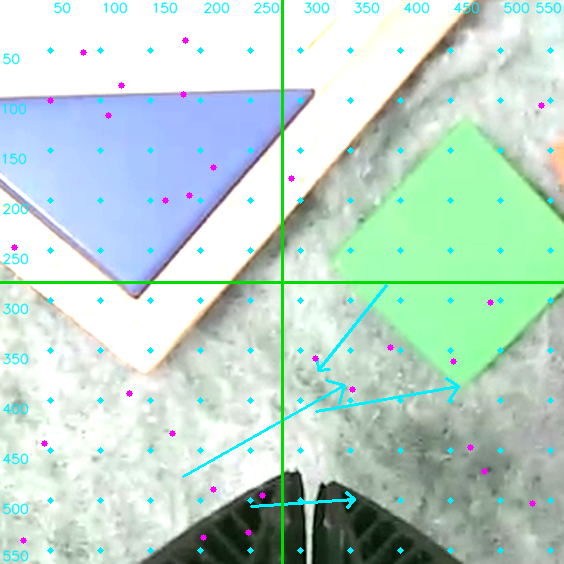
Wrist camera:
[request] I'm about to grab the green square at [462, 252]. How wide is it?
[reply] 36 mm.
